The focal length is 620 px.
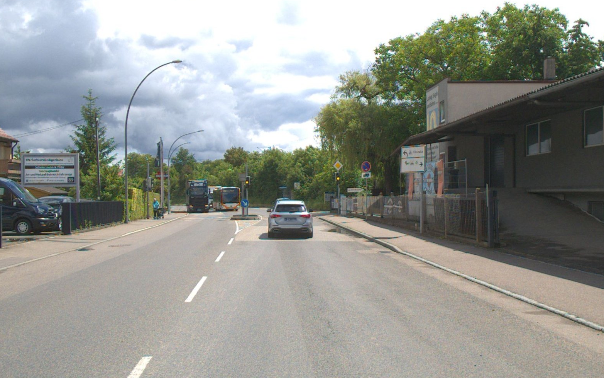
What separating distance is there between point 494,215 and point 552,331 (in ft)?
46.3

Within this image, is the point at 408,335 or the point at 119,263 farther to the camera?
the point at 119,263

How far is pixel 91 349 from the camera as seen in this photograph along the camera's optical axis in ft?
21.0

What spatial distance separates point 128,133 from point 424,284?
31.3 metres

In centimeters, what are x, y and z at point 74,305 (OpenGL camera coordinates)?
(-342, -166, -926)

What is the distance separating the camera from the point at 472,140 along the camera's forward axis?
1362 inches

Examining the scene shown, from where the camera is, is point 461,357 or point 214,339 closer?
point 461,357

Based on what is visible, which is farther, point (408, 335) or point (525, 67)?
point (525, 67)

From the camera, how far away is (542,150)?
1036 inches

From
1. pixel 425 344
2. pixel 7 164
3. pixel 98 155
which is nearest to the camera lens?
pixel 425 344

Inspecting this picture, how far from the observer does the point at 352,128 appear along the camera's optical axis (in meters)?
52.1

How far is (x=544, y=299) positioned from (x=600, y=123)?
14.1 m

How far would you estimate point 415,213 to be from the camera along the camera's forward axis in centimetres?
2610

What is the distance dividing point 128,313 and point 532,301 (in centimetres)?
606

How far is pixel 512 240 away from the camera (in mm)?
18196

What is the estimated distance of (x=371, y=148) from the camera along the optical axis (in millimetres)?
60017

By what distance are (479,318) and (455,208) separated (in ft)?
41.4

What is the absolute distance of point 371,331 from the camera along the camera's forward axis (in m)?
7.47

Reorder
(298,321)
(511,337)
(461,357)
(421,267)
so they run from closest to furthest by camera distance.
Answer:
(461,357)
(511,337)
(298,321)
(421,267)

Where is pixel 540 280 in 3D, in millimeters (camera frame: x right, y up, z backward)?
(4363, -1599, -11466)

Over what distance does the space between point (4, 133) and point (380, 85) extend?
32.8 meters

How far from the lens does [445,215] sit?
21916mm

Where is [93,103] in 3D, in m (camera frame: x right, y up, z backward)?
(-15.87, 6.22, -47.13)
